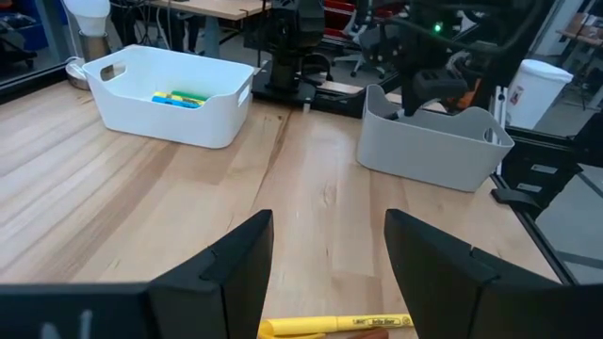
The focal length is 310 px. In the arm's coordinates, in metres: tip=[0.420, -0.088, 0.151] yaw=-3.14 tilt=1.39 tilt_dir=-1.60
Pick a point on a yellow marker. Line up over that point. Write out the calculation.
Yellow marker: pixel (313, 326)
Where the gripper would land: below the picture
Offset right in the picture ≈ 0.024 m
Offset up in the picture ≈ 0.054 m
Picture right, in the arm's axes = (cos(yaw), sin(yaw)) = (cos(-3.14), sin(-3.14)) = (-1.000, -0.002)
Picture up, in the arm's axes = (-sin(yaw), cos(yaw)) = (0.002, -1.000)
Move = offset right · picture right + offset up · picture up = 0.024 · (-1.000, -0.002) + 0.054 · (0.002, -1.000) = (-0.024, -0.054) m
New position = tip + move = (0.420, -0.088) + (-0.024, -0.054) = (0.396, -0.142) m
Distance to move = √((-0.024)² + (-0.054)²) = 0.059 m
Lined up before the move (within 0.02 m)? 0.059 ≥ 0.02, so no
